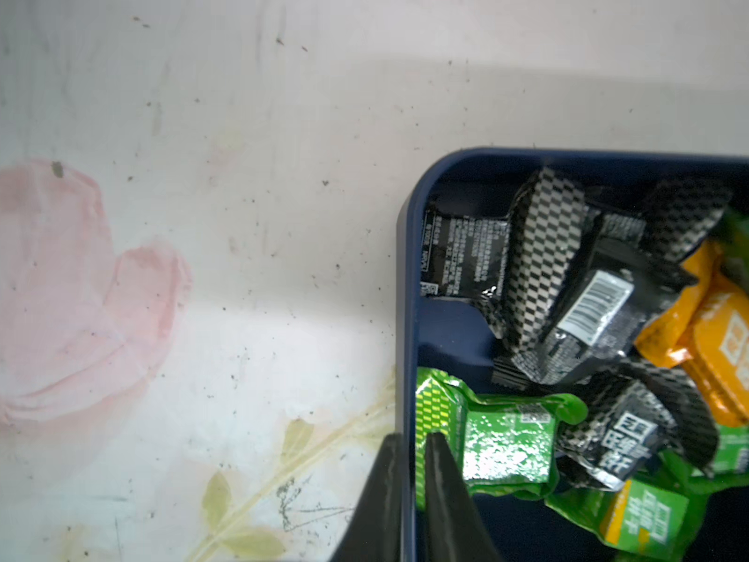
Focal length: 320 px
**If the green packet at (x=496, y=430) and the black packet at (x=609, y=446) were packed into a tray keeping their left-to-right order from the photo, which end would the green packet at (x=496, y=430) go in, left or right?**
left

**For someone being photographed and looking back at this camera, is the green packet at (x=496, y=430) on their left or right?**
left

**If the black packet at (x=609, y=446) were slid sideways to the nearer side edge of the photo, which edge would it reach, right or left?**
right

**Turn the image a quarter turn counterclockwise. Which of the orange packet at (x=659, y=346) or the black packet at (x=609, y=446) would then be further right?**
the black packet

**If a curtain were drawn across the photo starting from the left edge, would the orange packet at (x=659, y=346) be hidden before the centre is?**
no

